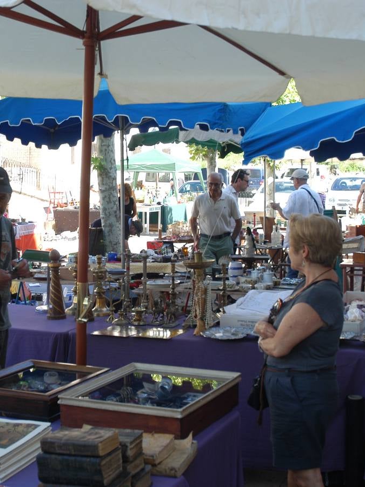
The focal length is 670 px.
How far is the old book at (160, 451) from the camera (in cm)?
207.0
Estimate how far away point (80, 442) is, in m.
1.79
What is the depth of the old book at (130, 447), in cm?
192.6
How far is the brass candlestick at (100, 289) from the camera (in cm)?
429.3
